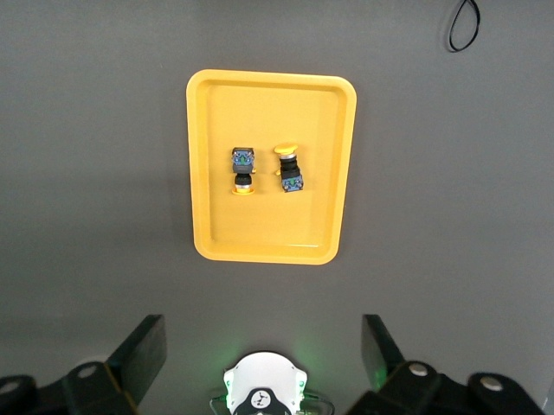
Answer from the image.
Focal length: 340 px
the yellow tray @ 256,110 width estimate - 264 millimeters
